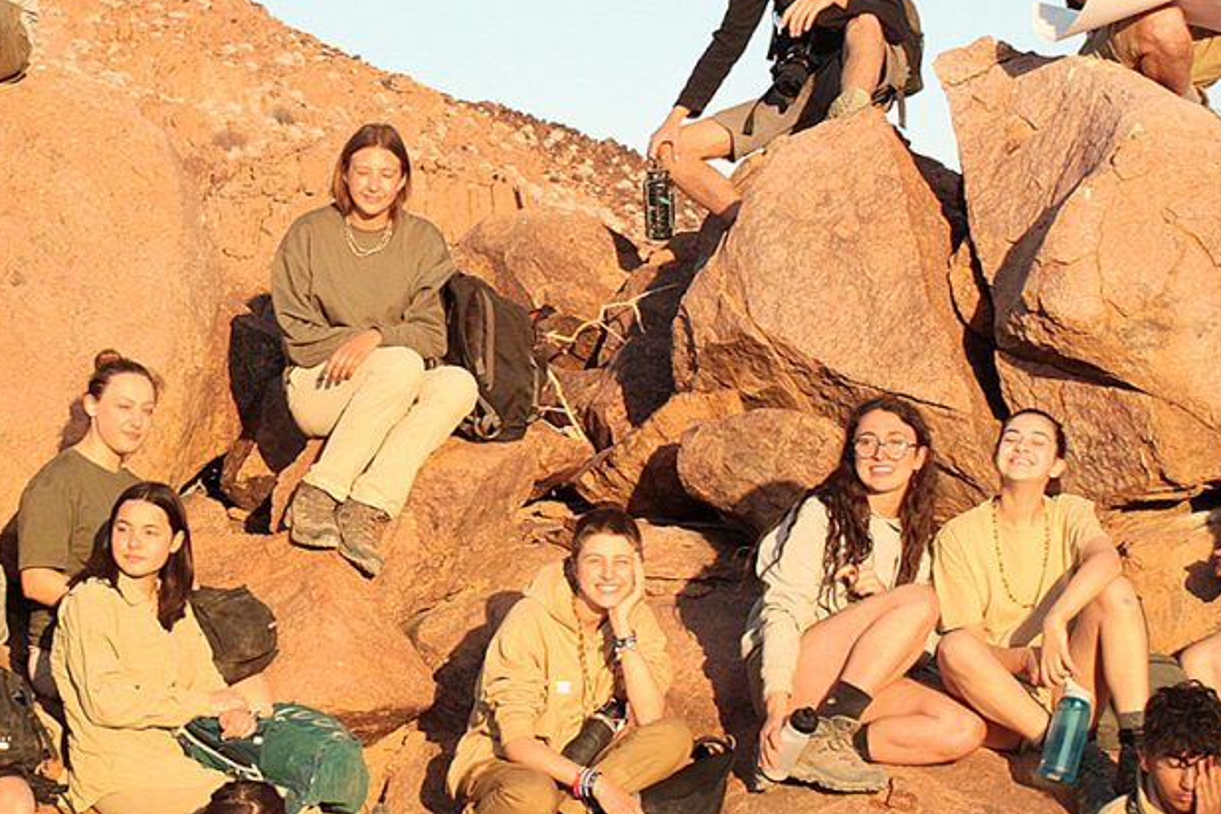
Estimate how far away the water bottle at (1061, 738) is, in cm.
753.5
